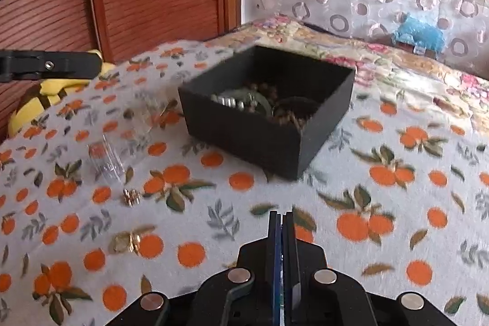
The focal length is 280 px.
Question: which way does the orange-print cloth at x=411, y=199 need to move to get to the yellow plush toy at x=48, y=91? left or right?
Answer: left

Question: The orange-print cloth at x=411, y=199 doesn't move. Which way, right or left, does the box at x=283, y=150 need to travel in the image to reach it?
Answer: right

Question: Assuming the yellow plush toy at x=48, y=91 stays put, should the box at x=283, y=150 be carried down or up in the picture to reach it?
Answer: up

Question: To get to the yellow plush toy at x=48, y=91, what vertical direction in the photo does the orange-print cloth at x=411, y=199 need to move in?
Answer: up

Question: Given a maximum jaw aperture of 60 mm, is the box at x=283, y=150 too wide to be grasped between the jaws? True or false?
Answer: true

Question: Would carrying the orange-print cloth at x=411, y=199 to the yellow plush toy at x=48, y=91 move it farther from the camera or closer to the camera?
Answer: farther

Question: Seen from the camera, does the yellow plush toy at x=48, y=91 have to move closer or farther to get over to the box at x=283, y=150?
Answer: closer

